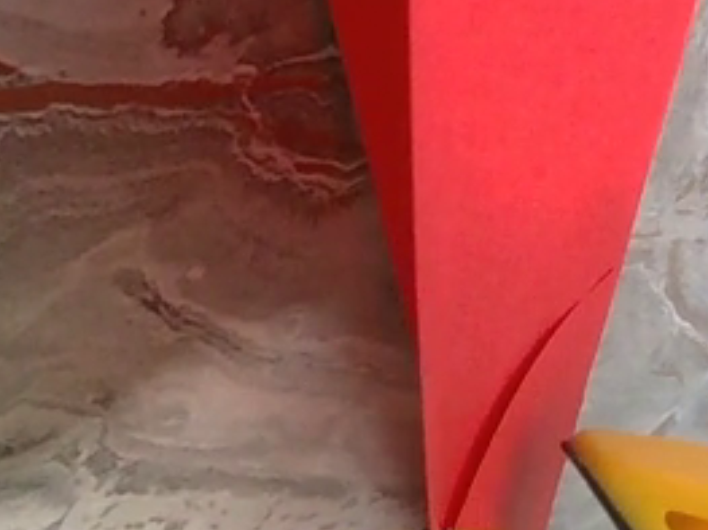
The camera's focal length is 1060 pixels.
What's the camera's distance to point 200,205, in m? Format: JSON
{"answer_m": 0.102}
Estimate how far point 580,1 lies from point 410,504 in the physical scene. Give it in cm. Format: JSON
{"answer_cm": 7.8}
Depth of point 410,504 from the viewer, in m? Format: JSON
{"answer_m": 0.155}
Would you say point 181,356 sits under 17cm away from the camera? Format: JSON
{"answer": true}
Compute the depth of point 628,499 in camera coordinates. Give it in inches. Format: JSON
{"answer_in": 4.9}
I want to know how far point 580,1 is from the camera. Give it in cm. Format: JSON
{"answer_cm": 11.4}
